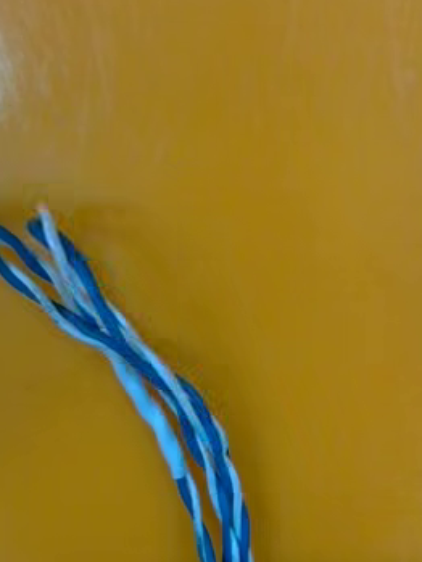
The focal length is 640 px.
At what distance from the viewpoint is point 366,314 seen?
0.261ft

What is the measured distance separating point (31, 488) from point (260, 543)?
0.109 ft

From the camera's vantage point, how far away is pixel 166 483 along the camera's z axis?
0.086 m

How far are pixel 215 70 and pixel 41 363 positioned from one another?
4.2 centimetres

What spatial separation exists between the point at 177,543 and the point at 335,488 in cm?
2.4

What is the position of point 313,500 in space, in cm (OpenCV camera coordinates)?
(1.4, 3.0, 8.5)

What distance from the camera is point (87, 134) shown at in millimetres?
77

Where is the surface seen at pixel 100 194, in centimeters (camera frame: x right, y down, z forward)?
(-1.3, -1.0, 7.9)

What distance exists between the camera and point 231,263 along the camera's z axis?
7.9cm

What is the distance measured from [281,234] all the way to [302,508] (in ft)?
0.125

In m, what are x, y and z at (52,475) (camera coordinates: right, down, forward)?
(-0.022, 0.027, 0.087)

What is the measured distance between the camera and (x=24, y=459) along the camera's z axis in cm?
8.7

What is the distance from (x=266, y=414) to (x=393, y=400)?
0.017 meters

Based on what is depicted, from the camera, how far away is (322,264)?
7.9cm

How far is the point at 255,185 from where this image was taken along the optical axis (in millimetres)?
77

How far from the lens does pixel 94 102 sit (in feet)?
0.252

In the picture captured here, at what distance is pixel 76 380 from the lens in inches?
3.30
